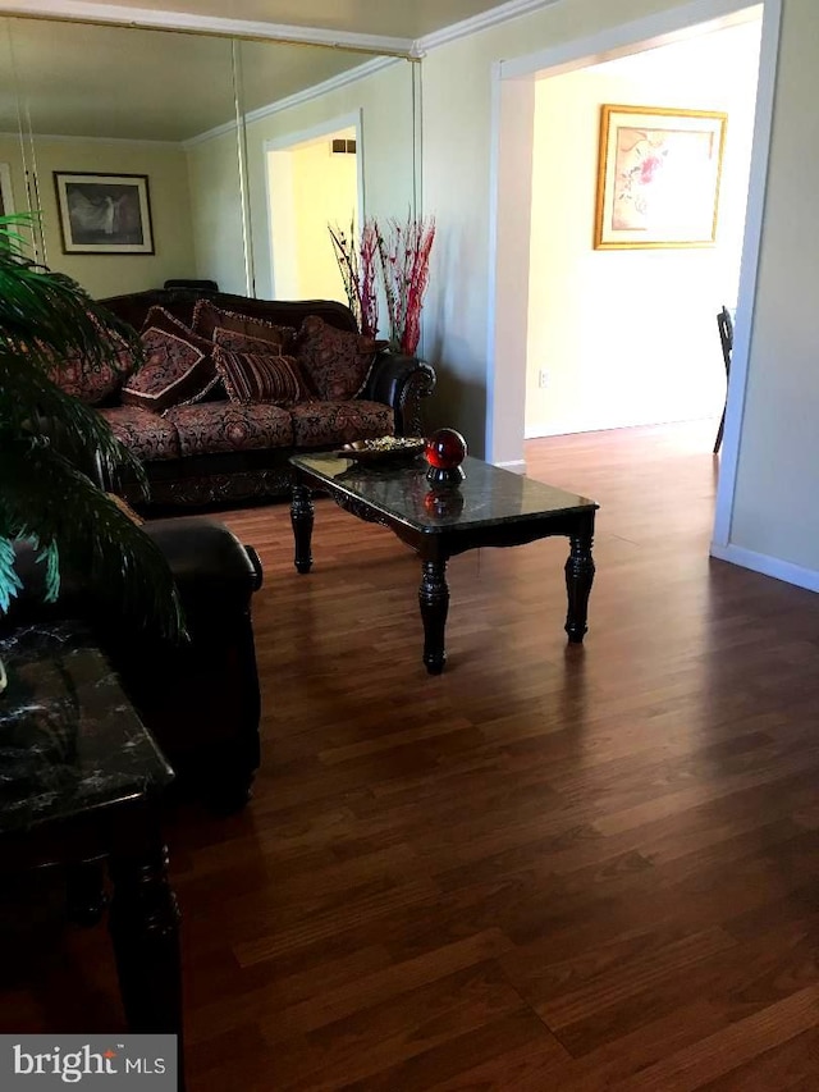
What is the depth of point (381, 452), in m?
3.418
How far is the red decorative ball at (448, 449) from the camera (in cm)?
307.8
